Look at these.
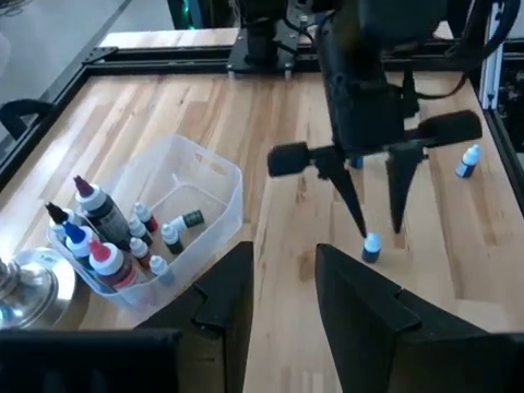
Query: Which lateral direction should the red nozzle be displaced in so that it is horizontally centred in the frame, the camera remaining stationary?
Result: right
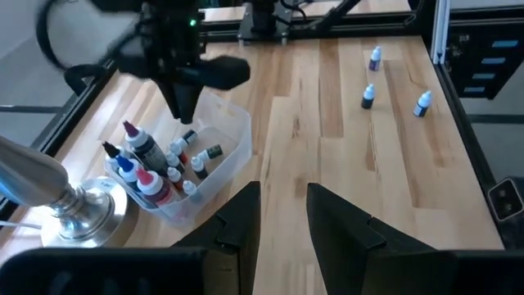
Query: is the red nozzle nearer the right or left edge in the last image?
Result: left
